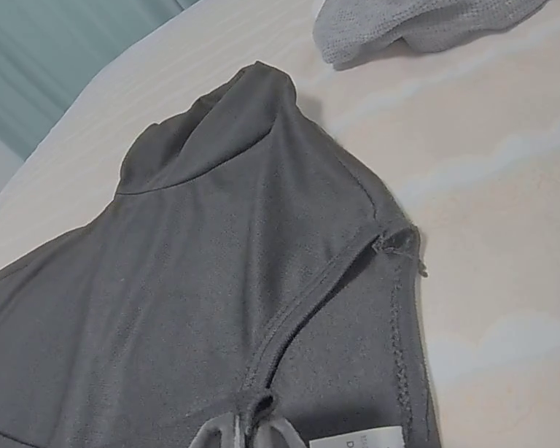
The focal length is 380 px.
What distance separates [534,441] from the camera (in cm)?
8.8

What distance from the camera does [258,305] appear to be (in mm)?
162

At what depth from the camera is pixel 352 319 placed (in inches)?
5.55

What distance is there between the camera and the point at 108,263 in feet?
0.856

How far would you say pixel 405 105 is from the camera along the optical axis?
0.209m

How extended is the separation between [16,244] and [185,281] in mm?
406

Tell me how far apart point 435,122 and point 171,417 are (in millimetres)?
191

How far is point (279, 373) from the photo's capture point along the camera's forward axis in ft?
0.460

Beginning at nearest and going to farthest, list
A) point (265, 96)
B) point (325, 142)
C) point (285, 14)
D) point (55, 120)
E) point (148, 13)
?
point (325, 142), point (265, 96), point (285, 14), point (148, 13), point (55, 120)

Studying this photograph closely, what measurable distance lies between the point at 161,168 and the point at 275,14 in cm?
29.8

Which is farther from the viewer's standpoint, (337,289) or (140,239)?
(140,239)

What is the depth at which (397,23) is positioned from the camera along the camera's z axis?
0.213 m

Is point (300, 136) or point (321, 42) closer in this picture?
point (300, 136)

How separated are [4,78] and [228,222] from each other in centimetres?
233.6

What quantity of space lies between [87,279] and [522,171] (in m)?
0.283

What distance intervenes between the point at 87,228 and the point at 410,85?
28.8 cm

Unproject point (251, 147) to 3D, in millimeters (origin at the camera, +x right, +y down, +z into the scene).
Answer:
(-19, -53, 256)

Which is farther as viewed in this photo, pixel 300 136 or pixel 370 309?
pixel 300 136

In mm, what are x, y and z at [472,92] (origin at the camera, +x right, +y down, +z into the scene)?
(104, -69, 186)

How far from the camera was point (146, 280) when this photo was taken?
222 millimetres

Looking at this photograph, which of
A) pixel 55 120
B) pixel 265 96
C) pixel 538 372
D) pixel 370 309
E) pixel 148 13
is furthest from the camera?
pixel 55 120

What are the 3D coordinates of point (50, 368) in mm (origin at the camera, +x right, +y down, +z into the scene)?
(-153, 99, 217)

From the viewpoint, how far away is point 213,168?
0.880 feet
